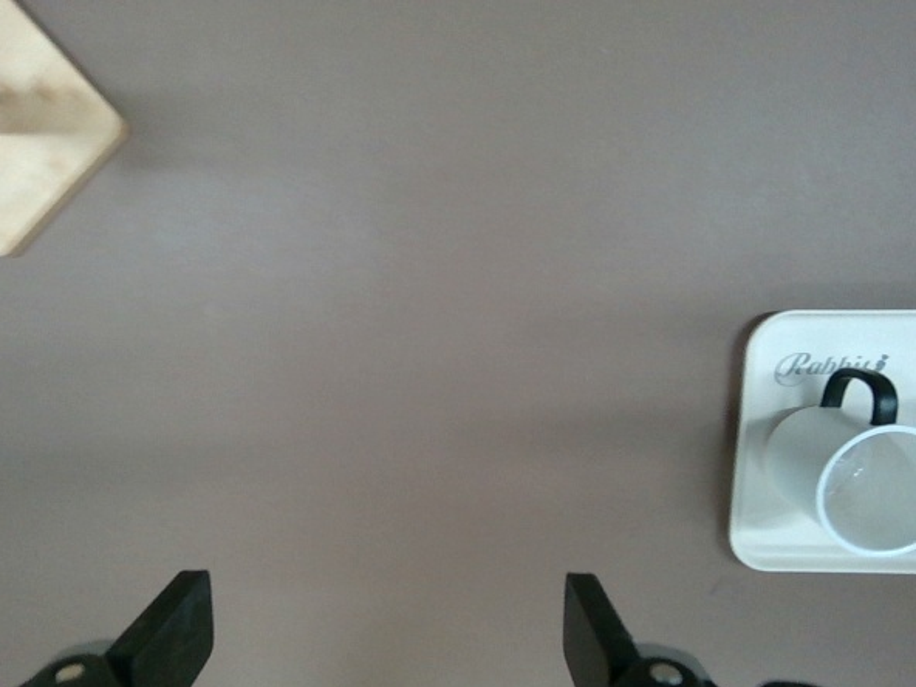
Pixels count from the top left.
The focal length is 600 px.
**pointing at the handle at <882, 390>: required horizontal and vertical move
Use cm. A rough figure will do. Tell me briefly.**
The move is 33 centimeters to the right and 3 centimeters up.

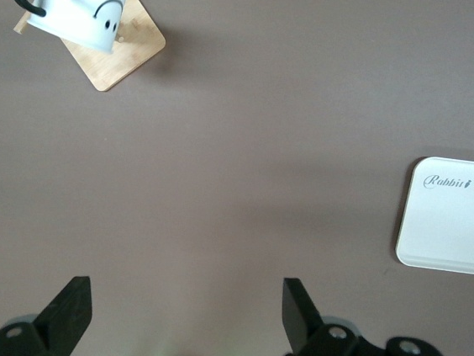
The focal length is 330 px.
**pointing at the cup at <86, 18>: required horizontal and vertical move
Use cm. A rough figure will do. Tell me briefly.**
The move is 12 centimeters to the left and 20 centimeters up.

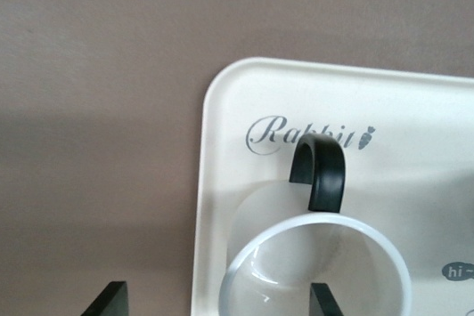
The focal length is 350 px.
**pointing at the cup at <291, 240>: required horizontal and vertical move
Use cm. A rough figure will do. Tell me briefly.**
The move is 5 centimeters to the right and 1 centimeter up.

